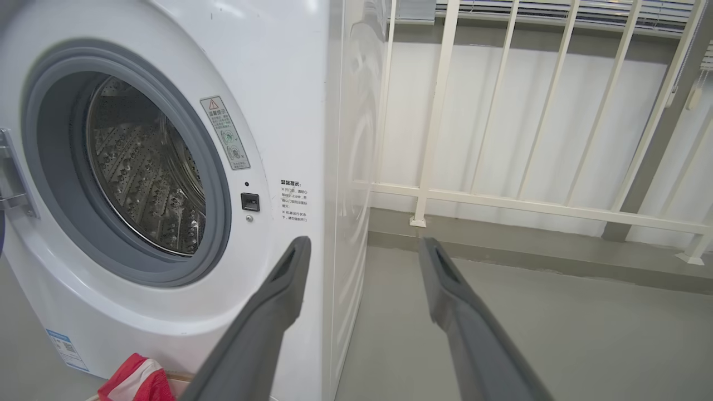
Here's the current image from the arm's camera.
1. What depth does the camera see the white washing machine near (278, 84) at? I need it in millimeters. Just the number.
259
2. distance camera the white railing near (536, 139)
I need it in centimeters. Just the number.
102.7
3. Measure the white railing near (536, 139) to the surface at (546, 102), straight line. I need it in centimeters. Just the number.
13.2
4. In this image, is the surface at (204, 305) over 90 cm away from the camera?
nope
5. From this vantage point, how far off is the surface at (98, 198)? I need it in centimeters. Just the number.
47.8
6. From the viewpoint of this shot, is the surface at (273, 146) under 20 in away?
yep
